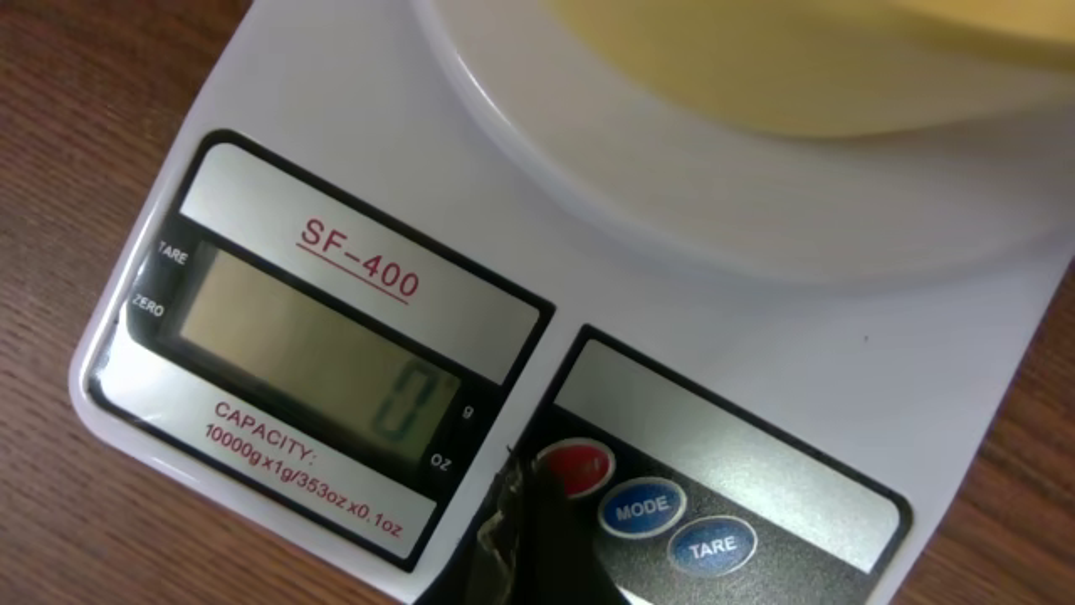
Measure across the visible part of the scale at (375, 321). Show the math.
Real span ≈ 15.4 cm
Opposite edges: (144, 206), (959, 481)
Span in the image = √((959 − 144)² + (481 − 206)²) = 860 px
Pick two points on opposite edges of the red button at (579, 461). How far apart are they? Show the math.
Real span ≈ 1.1 cm
Opposite edges: (562, 440), (600, 487)
Span in the image = √((600 − 562)² + (487 − 440)²) = 60 px
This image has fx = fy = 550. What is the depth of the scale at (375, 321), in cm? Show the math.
Distance = focal length × real span ÷ span in the image = 550 × 15.4 ÷ 860 = 9.8 cm
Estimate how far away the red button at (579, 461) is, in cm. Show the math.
Distance = focal length × real span ÷ span in the image = 550 × 1.1 ÷ 60 = 10.1 cm
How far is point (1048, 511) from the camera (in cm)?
11.9
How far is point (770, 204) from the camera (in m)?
0.08
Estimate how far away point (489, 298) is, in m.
0.10
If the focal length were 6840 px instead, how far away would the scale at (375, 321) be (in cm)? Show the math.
Distance = focal length × real span ÷ span in the image = 6840 × 15.4 ÷ 860 = 122.5 cm
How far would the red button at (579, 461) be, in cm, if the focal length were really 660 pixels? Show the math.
Distance = focal length × real span ÷ span in the image = 660 × 1.1 ÷ 60 = 12.1 cm
